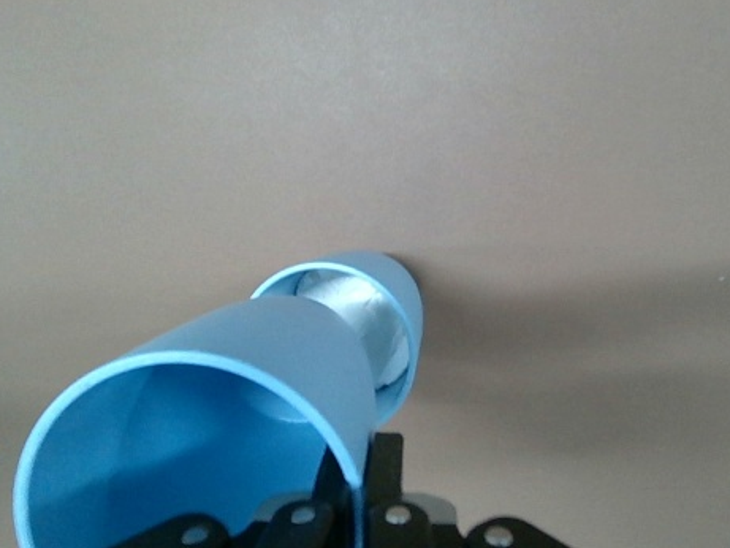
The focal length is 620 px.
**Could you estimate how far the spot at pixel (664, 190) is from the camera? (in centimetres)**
32.0 cm

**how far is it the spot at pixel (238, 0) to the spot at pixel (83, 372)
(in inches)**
10.1 in

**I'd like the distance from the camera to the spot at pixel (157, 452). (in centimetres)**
18.0 cm

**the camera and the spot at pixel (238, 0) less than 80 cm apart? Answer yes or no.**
yes

